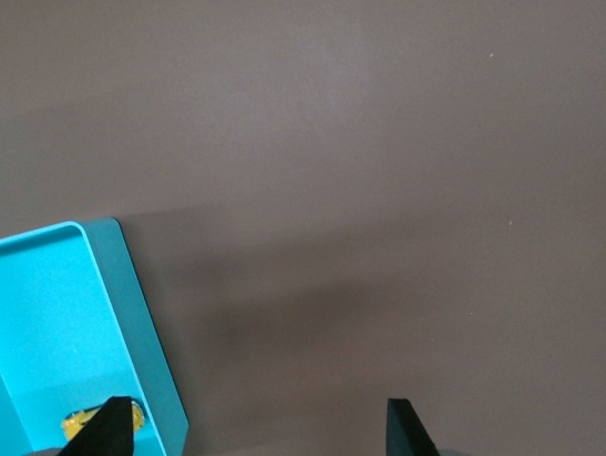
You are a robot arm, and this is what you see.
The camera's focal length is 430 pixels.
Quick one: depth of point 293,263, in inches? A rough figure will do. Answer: It's 21 in away.
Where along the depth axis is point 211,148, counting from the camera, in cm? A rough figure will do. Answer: Around 50 cm.
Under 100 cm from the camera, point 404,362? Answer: Yes
